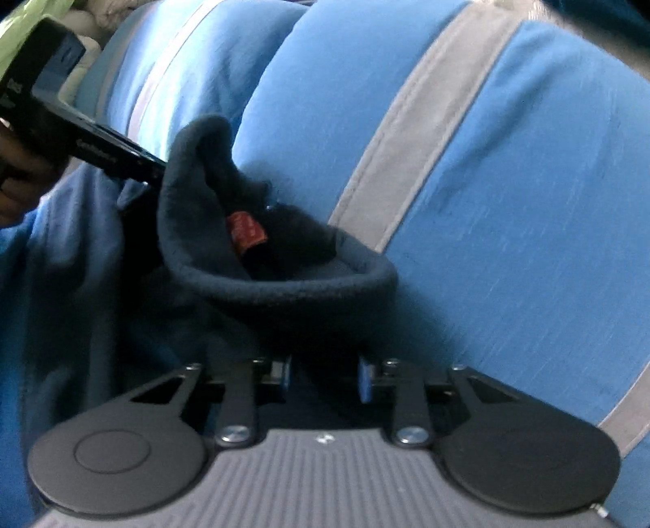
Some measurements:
> Which one is more distant from the lens: the dark fleece collar at <280, 260> or the blue cushions at <508, 183>?
dark fleece collar
> How far does the camera sit from the spot at <470, 78>, in mm? Digits only.
125
> If I'm looking through this camera, how far away is the spot at <343, 477>, in mm? Digits only.
45
> Of the spot at <482, 57> and the spot at <341, 115>, which has the smaller depth?
spot at <482, 57>
